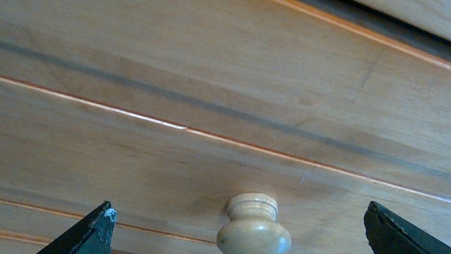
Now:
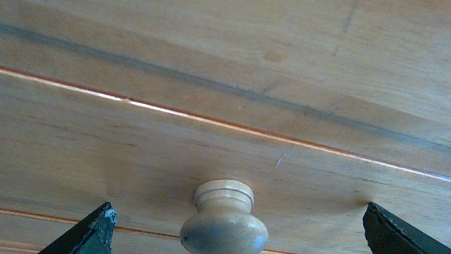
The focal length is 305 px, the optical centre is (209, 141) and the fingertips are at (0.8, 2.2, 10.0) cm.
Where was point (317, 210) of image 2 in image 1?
[330, 221]
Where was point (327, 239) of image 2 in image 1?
[337, 248]
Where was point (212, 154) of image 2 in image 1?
[247, 172]
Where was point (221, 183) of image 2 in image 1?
[252, 196]
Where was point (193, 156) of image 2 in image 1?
[232, 173]
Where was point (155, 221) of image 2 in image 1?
[188, 226]
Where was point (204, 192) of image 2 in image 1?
[237, 203]
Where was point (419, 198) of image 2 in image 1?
[419, 214]
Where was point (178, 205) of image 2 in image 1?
[211, 213]
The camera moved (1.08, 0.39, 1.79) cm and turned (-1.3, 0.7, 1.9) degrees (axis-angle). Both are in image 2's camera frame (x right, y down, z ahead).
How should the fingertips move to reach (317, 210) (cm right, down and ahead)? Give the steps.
In image 1: (330, 221)
Lens distortion: small, but there's too little parallax to triangulate reliably
Depth: about 10.4 cm
Right of the camera = (x - centre x) * depth / focal length = (317 - 209) * 10.4 / 305 = 3.7 cm
Down from the camera = (y - centre y) * depth / focal length = (210 - 141) * 10.4 / 305 = 2.4 cm
From the fingertips = (right, down, depth) - fingertips = (3.7, 2.4, 10.4) - (0.8, 2.2, 10.0) = (2.9, 0.2, 0.4) cm
Between the fingers? maybe
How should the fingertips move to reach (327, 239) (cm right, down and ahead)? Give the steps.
In image 1: (337, 248)
Lens distortion: small
Corrected for the turn = (337, 248) rotated by (1.3, -0.7, -1.9) degrees = (335, 236)
Shift in x = 335 - 327 = 8 px, too small to triangulate
Depth: about 12.3 cm
Right of the camera = (x - centre x) * depth / focal length = (327 - 209) * 12.3 / 305 = 4.8 cm
Down from the camera = (y - centre y) * depth / focal length = (239 - 141) * 12.3 / 305 = 4.0 cm
From the fingertips = (right, down, depth) - fingertips = (4.8, 4.0, 12.3) - (0.8, 2.2, 10.0) = (4.0, 1.8, 2.3) cm
Between the fingers? no
